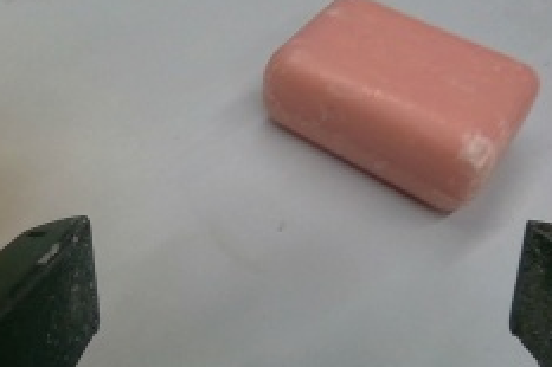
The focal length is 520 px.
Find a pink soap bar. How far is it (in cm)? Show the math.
Pixel: (401, 95)
Endpoints: (292, 38), (504, 148)
Size in pixels = sqrt((504 - 292)^2 + (148 - 38)^2) = 239 px
True size ≈ 7.3 cm
Depth = focal length * true size / size in pixels = 520 * 7.3 / 239 = 15.9 cm
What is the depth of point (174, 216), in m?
0.159
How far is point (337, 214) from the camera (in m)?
0.161
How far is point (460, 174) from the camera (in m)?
0.144
